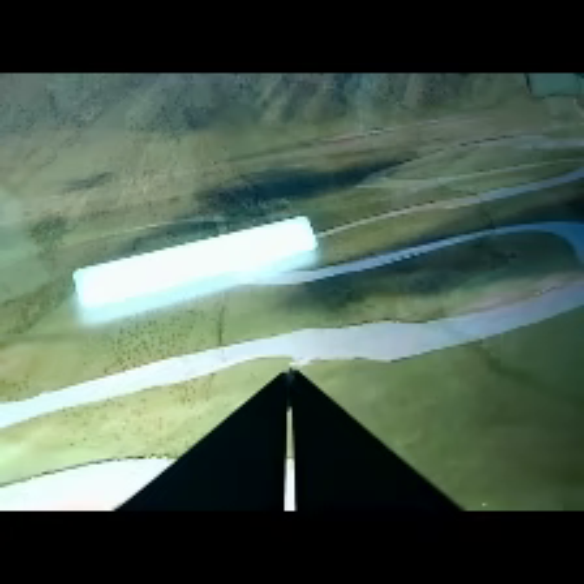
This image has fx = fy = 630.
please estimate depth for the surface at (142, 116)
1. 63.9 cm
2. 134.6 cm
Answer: 1
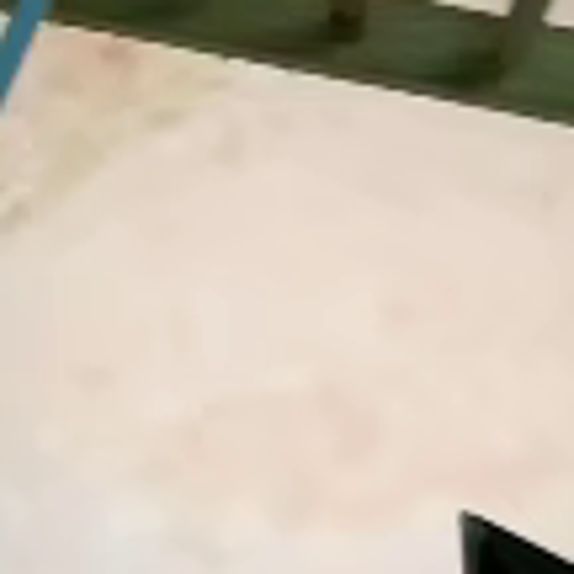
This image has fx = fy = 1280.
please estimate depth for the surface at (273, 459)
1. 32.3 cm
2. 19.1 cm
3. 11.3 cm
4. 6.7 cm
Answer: 1
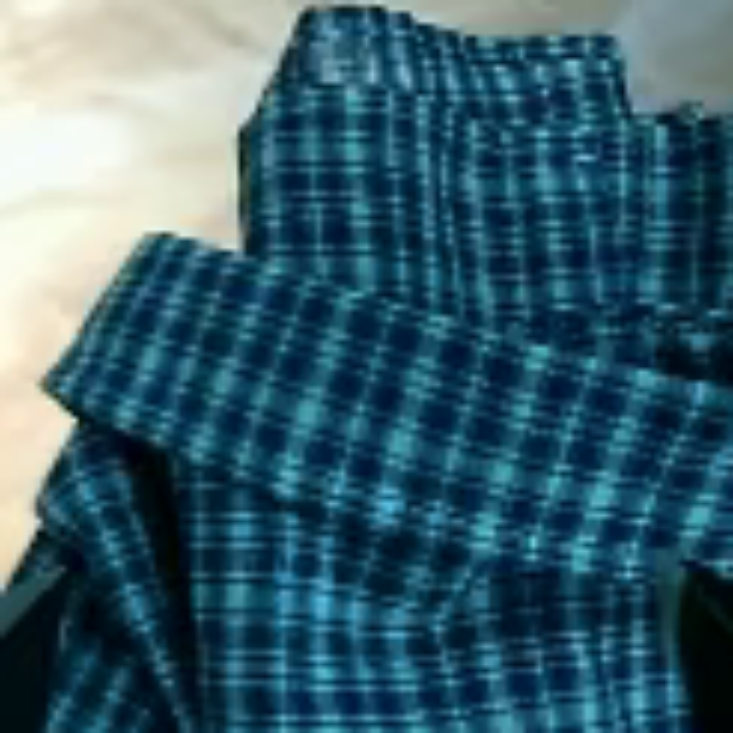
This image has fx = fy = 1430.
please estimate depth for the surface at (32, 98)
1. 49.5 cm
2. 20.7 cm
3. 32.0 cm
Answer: 3
